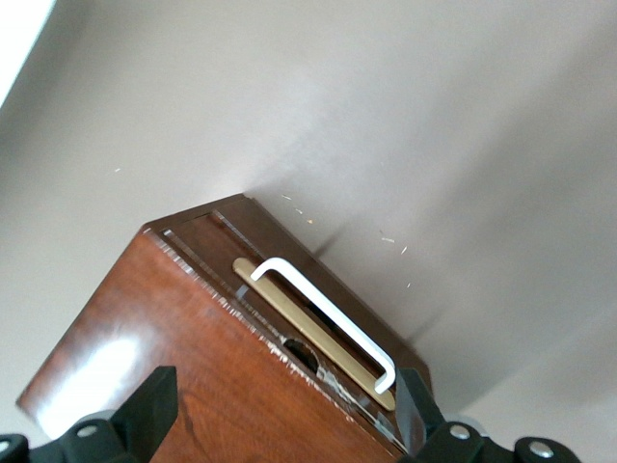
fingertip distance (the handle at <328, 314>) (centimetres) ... 18
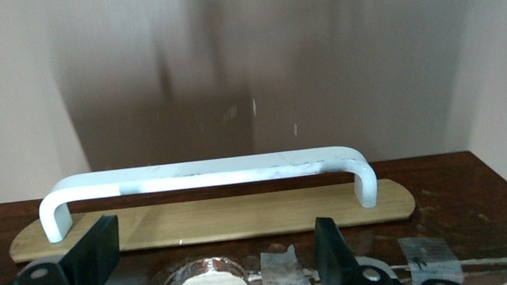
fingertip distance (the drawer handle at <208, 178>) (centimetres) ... 2
